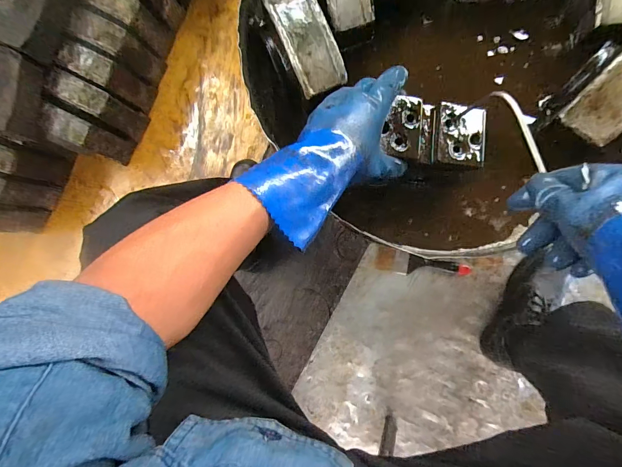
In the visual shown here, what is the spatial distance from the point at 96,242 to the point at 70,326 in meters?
0.158

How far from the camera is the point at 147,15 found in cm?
79.8

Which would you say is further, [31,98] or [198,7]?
[198,7]

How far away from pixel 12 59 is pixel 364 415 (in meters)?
1.119

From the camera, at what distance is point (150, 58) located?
0.857 meters

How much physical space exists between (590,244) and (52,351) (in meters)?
0.373

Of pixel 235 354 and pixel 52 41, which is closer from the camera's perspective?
pixel 235 354

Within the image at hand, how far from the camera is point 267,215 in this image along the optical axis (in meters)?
0.310

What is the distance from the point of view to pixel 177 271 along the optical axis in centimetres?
26.0

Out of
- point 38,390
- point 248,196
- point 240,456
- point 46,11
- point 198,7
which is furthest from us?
point 198,7

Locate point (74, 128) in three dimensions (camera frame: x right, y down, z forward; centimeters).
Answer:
(-52.5, -23.4, 73.6)

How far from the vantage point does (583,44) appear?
43.2 centimetres

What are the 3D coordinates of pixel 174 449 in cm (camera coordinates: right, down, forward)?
(-8.7, 13.8, 21.1)

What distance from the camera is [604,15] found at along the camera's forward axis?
39.5 centimetres

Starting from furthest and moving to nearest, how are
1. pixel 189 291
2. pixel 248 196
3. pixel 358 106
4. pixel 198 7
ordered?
pixel 198 7 > pixel 358 106 > pixel 248 196 > pixel 189 291

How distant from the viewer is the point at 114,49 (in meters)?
0.750

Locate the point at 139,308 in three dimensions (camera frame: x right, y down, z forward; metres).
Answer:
(-0.125, 0.055, 0.242)

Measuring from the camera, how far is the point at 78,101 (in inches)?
29.22

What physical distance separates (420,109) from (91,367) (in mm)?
400

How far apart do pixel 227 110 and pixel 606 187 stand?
0.829m

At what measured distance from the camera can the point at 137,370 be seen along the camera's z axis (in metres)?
0.223

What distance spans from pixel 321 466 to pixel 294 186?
0.735 feet

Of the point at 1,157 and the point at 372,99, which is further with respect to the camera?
the point at 1,157
